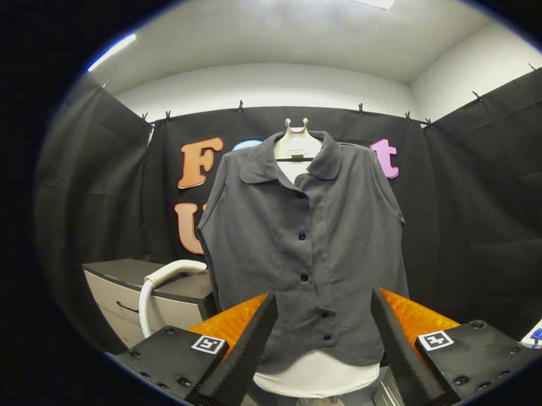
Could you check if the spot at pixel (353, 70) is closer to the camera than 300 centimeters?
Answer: yes
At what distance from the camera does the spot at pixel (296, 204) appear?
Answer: roughly 41.7 centimeters
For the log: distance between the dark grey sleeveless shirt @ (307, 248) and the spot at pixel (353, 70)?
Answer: roughly 277.0 centimeters
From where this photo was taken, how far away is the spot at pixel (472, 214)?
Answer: roughly 64.1 centimeters
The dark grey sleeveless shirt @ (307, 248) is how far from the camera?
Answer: roughly 38.5 centimeters
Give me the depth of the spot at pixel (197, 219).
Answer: roughly 107.9 centimeters
